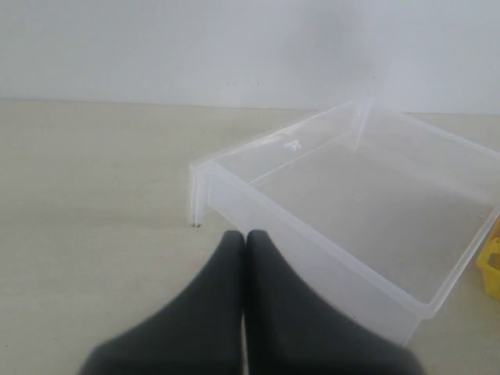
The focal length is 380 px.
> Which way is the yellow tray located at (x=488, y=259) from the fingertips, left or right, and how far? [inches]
Looks like 8.5 inches right.
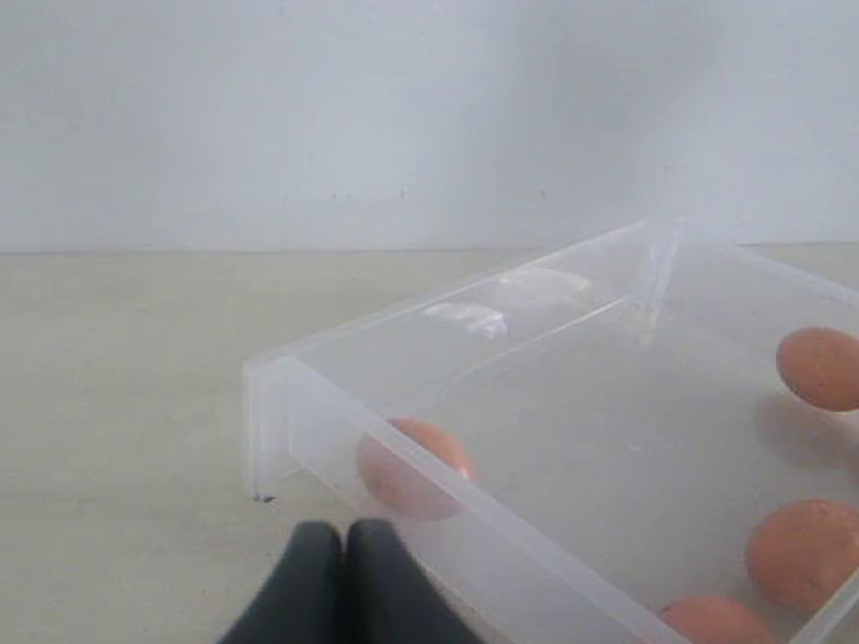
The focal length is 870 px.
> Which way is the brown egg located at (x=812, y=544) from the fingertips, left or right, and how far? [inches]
Looks like 6.3 inches right.
